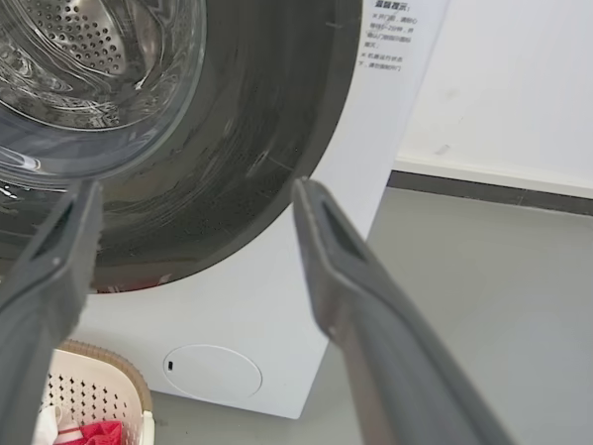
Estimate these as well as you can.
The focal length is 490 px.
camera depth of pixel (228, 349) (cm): 55.4
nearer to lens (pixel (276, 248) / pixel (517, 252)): pixel (276, 248)
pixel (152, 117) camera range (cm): 38.3
